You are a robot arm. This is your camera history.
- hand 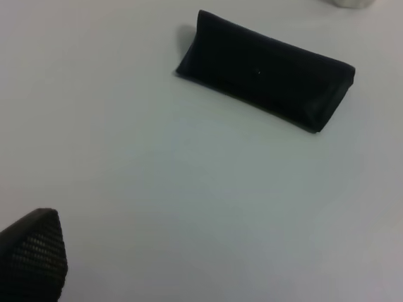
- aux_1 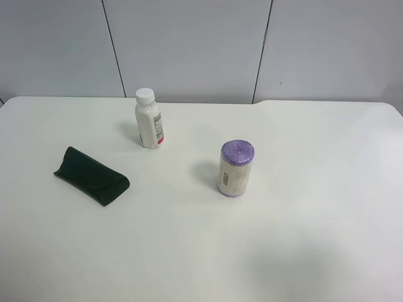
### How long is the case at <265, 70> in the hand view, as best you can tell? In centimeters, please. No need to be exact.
15

